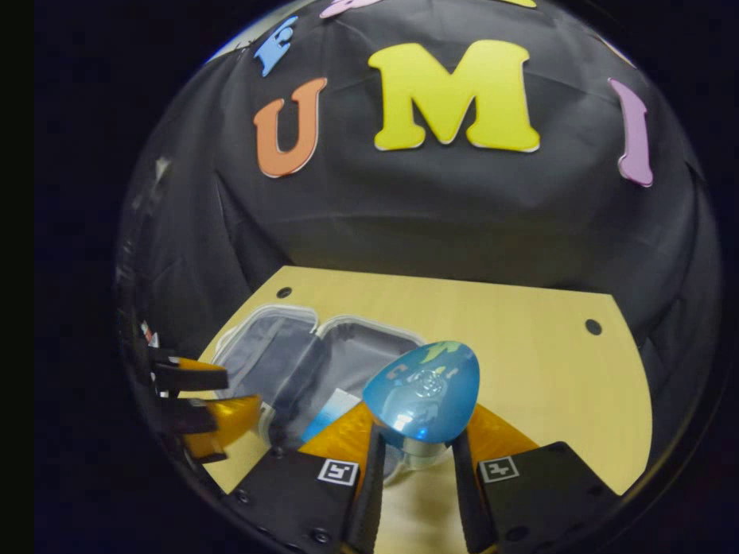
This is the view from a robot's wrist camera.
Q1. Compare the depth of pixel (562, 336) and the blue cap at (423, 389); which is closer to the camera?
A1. Pretty sure it's the blue cap at (423, 389).

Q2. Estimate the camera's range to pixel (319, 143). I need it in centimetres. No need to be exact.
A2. Its depth is about 54 cm.

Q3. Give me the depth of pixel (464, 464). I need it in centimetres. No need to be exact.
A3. Close to 6 cm.

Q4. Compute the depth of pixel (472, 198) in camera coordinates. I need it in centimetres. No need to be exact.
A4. 54 cm or so.

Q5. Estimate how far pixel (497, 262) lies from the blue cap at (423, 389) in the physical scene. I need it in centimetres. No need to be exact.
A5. Just about 62 cm.

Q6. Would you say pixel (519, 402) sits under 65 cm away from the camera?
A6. Yes.

